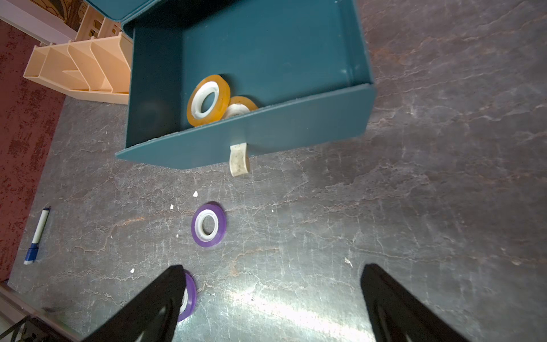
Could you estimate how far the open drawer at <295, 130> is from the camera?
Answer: 12.9 centimetres
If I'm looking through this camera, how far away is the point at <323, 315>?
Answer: 19.7 centimetres
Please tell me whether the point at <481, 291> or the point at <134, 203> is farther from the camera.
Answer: the point at <134, 203>
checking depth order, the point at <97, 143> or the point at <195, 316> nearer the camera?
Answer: the point at <195, 316>
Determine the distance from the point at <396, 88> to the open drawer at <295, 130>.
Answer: 16.2 centimetres
